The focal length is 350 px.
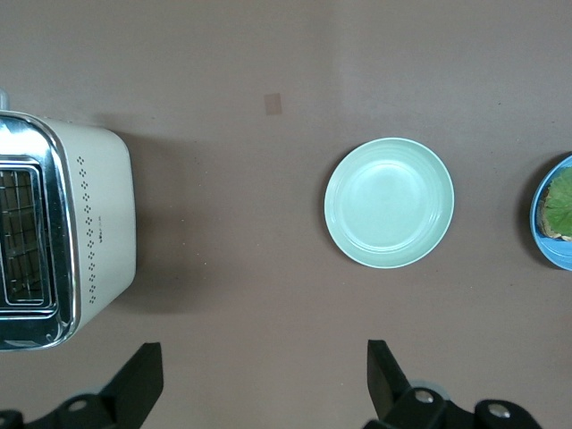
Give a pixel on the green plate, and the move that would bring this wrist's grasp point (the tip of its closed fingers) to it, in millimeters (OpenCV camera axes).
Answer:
(388, 204), offset (165, -84, 373)

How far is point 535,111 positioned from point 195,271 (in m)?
0.585

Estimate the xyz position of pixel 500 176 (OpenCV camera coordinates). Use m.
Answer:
(0.335, -0.066, 0.545)

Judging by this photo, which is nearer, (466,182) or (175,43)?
(175,43)

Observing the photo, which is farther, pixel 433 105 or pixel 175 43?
pixel 433 105

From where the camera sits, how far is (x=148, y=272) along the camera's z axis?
1.782 ft

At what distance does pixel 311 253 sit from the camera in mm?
551

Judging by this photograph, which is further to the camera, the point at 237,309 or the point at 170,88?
the point at 237,309

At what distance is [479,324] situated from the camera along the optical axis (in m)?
0.587

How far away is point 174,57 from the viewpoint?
1.615ft

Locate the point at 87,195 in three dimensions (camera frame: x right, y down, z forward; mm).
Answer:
(-221, -25, 376)

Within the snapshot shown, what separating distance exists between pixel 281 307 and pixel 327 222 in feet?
0.530

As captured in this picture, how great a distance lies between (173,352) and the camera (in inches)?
22.41

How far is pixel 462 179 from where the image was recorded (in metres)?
0.543

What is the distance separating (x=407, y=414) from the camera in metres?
0.096

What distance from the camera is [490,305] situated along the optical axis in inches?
22.90

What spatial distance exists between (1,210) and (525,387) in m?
0.821

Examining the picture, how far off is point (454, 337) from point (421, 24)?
0.502 m
